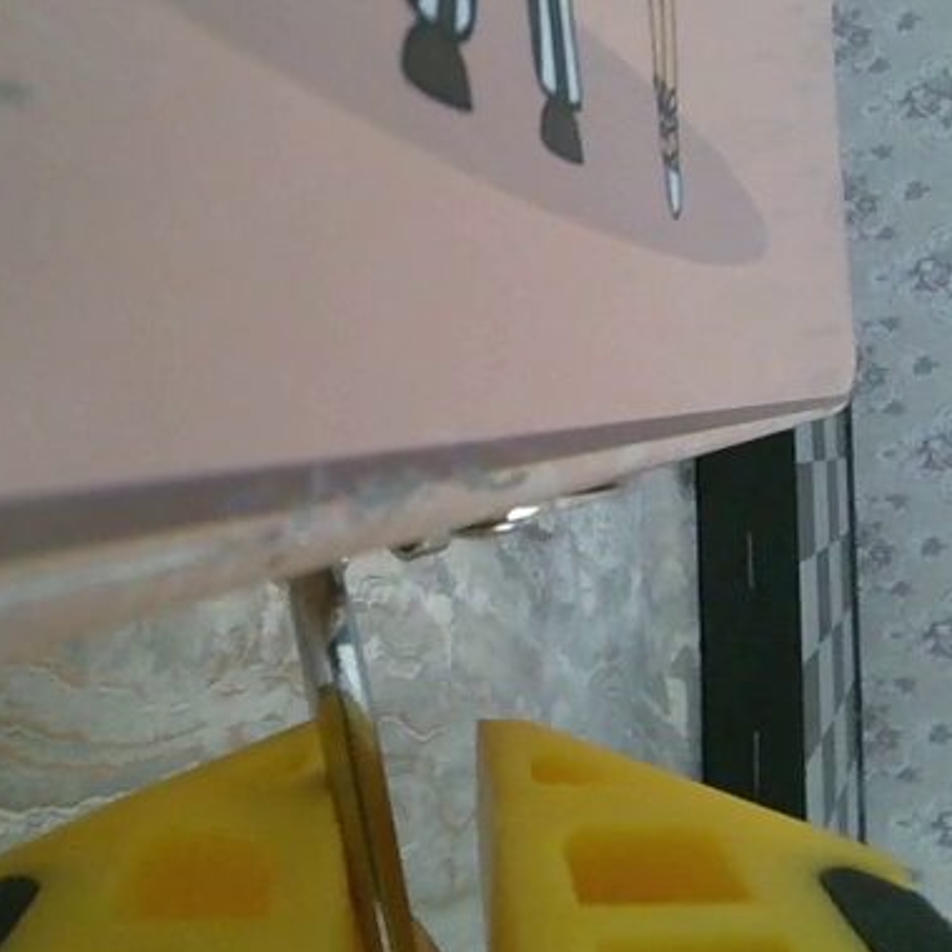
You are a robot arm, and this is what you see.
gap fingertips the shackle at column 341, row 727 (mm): 27
